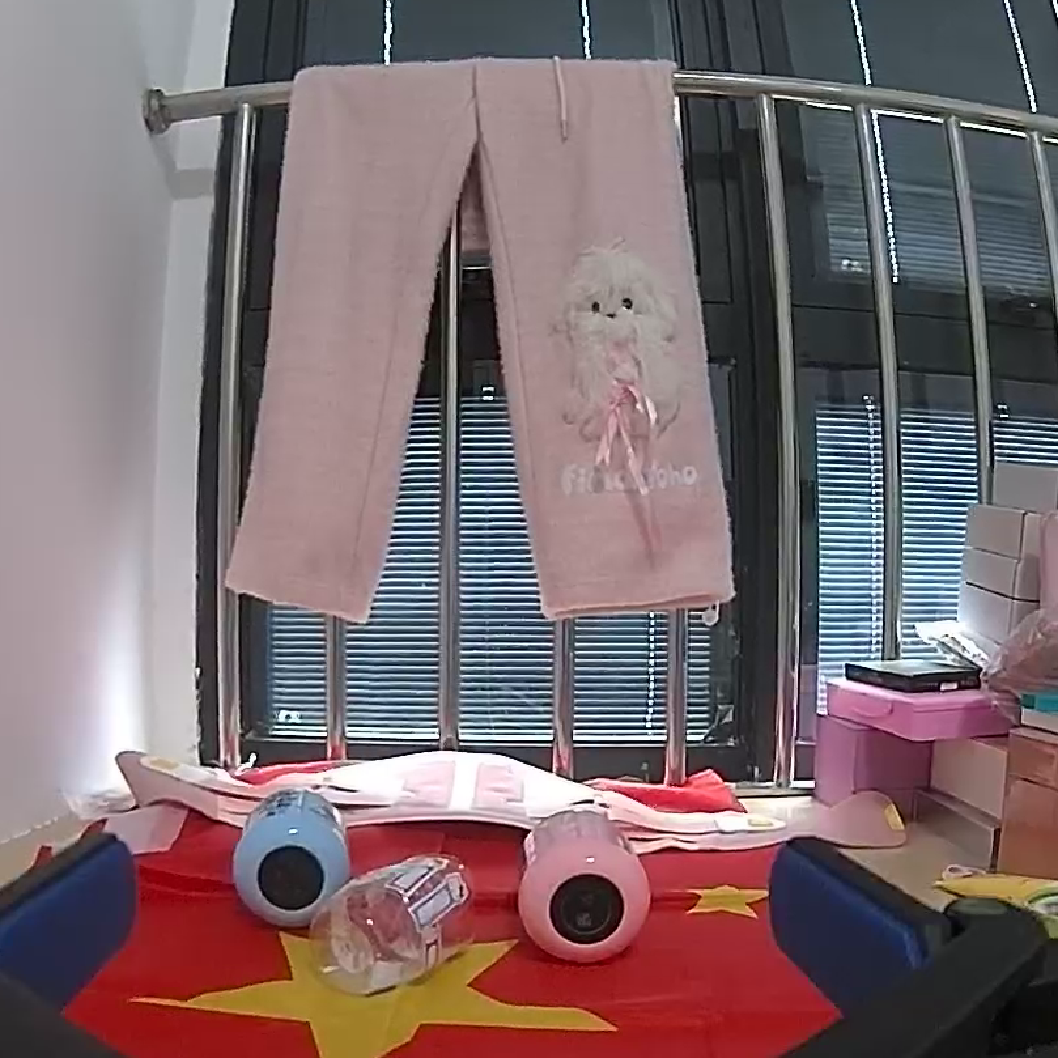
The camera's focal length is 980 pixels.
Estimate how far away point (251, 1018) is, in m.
0.470
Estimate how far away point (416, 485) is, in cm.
112.6
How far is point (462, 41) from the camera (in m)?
1.213
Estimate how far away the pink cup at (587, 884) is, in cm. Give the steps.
Real size ~ 7.6 cm
Opposite edges: (521, 884), (648, 884)
Size in the image = 648 - 521 = 127 px
Distance from the camera = focal length * real size / size in the image = 980 * 7.6 / 127 = 58.6 cm
